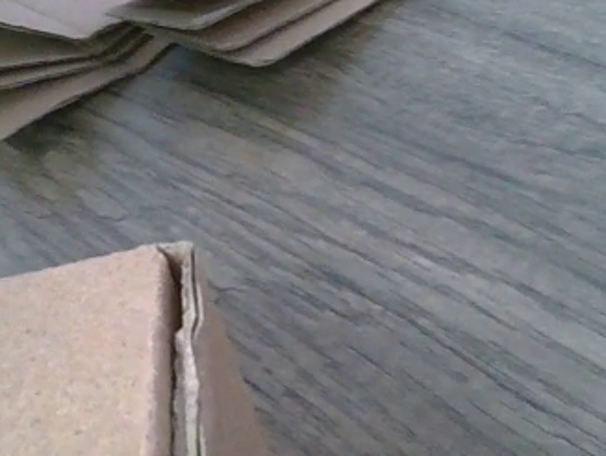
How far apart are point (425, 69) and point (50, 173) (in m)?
0.122

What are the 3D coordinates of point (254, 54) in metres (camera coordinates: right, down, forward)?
(-0.015, -0.051, 0.218)

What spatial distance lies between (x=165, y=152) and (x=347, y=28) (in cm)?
7.4

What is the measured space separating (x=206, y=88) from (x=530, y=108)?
101mm

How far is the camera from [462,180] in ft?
0.650

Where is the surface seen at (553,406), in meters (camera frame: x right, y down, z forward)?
(0.052, 0.038, 0.156)

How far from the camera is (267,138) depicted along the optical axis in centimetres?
22.2

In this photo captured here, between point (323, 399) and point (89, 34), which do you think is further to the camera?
point (89, 34)

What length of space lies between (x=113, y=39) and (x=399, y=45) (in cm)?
9.8

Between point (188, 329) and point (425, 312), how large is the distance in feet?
0.354

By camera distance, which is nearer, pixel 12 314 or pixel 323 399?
pixel 12 314

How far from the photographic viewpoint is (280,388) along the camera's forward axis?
168 millimetres

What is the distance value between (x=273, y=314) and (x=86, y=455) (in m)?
0.122

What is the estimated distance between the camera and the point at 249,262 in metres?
0.194

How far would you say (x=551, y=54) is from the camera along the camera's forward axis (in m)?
0.222

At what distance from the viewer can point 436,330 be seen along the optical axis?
0.171 metres

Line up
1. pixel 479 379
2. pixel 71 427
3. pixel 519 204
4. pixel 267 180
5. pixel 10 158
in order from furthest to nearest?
pixel 10 158 → pixel 267 180 → pixel 519 204 → pixel 479 379 → pixel 71 427

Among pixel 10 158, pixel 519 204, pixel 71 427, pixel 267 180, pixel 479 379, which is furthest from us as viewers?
pixel 10 158

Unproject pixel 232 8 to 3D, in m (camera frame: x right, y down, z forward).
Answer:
(-0.021, -0.064, 0.215)

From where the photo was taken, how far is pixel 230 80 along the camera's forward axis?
242 mm

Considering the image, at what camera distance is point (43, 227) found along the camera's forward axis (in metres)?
0.216

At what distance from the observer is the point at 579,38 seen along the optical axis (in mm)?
224

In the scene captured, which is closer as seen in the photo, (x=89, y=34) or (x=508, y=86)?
(x=508, y=86)
